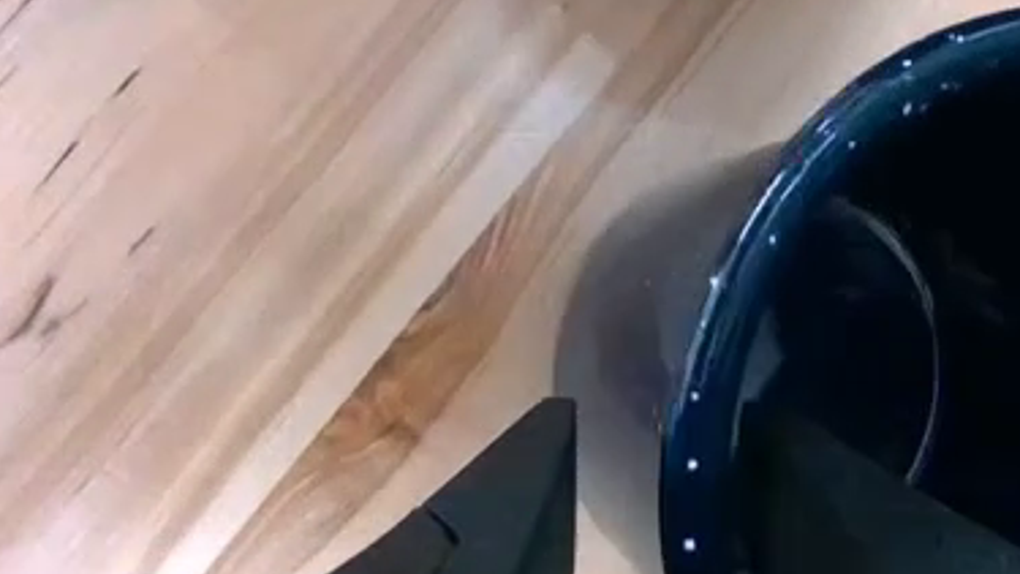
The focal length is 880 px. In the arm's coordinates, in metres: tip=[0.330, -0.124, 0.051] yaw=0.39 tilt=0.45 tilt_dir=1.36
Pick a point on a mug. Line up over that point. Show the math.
Mug: pixel (858, 542)
Spot straight below the gripper: (549, 389)
Gap right in the picture: about 0.001 m
Gap up in the picture: about -0.001 m
Picture right, in the arm's axes = (cos(yaw), sin(yaw)) = (cos(0.39), sin(0.39)) = (0.925, 0.380)
Picture up, in the arm's axes = (-sin(yaw), cos(yaw)) = (-0.380, 0.925)
Move = gap right * picture right + gap up * picture up = 0.001 * (0.925, 0.380) + (-0.001) * (-0.380, 0.925) = (0.001, -0.001) m
Target = tip + move = (0.330, -0.124) + (0.001, -0.001) = (0.331, -0.125) m
Length of the move = sqrt(0.001^2 + (-0.001)^2) = 0.001 m
Lined up already (within 0.02 m)? 0.001 < 0.02, so yes
